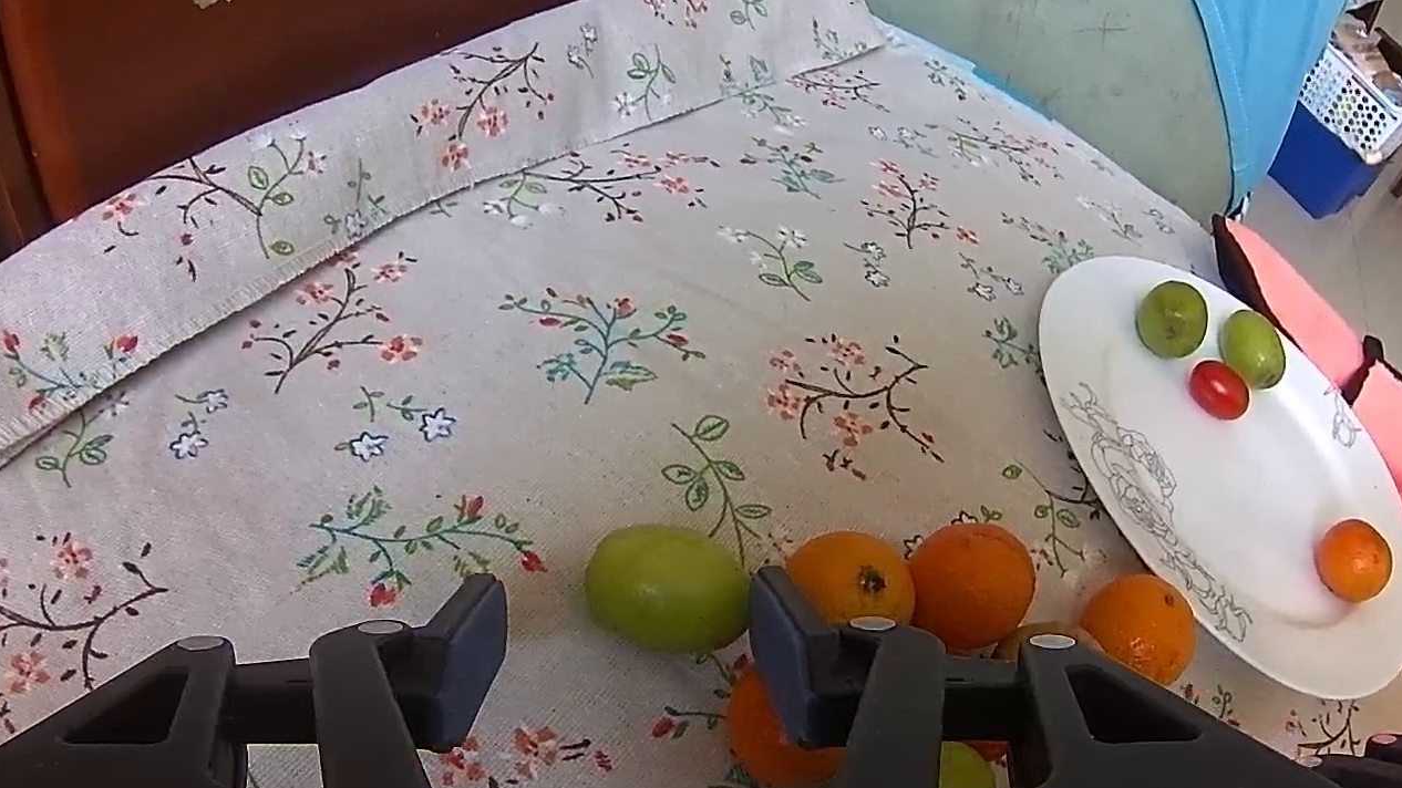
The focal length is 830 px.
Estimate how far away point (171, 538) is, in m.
0.173
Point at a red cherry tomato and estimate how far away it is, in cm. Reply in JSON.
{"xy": [1222, 393], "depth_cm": 25.9}
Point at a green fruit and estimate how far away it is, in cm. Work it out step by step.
Pixel: (668, 588)
Endpoints: (667, 526), (667, 651)
Size in pixels = 651 - 526 = 125 px
Actual size ≈ 2.7 cm
Depth = focal length * actual size / size in pixels = 830 * 2.7 / 125 = 17.9 cm
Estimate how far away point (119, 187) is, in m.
0.210
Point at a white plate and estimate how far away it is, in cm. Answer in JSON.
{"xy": [1228, 508], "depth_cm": 23.7}
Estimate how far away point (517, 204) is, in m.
0.277
